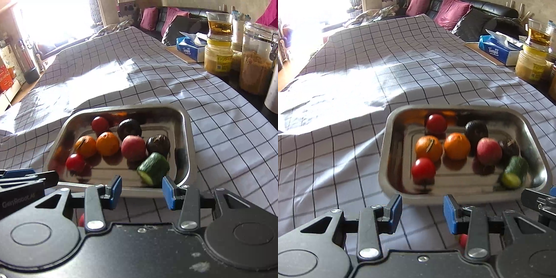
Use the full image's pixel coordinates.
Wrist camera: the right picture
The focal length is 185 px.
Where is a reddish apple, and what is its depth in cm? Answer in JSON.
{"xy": [488, 151], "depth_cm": 25.7}
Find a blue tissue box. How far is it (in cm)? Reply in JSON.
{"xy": [499, 49], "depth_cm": 49.9}
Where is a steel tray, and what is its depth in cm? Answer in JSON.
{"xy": [538, 148], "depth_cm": 25.8}
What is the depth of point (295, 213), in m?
0.222
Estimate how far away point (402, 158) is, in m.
0.284
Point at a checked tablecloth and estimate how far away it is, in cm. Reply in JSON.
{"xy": [349, 94], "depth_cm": 39.8}
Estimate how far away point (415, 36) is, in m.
0.636
